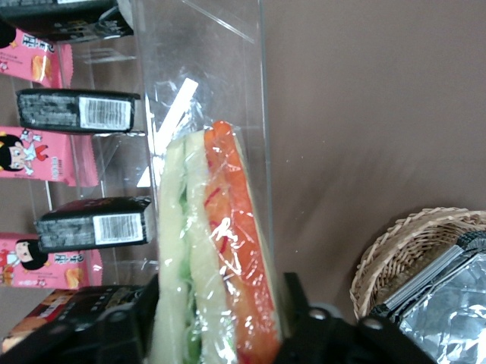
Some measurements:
Horizontally, the wicker basket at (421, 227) is offset from the gripper to the right.
